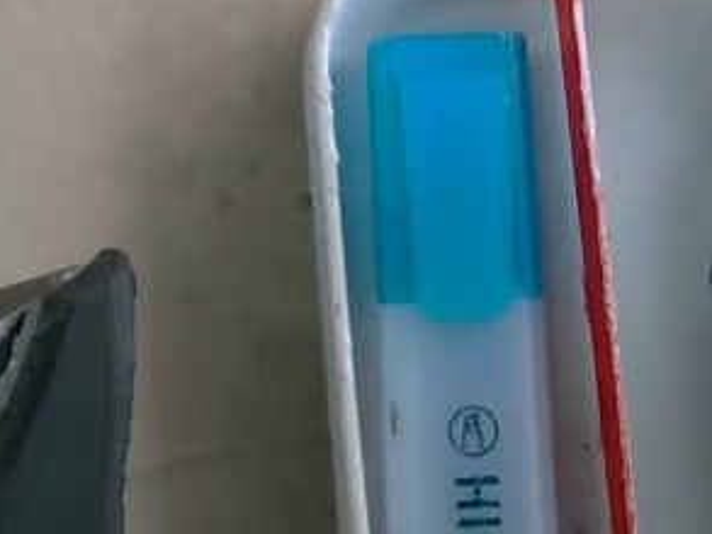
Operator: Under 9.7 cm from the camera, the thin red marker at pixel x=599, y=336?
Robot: No.
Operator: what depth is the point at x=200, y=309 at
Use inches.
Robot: 6 in.
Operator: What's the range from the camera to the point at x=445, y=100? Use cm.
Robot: 13 cm.
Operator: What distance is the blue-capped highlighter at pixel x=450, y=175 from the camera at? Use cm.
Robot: 13 cm.
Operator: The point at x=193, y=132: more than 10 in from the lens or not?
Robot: No.
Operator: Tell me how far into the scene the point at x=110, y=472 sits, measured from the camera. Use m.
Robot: 0.09 m.
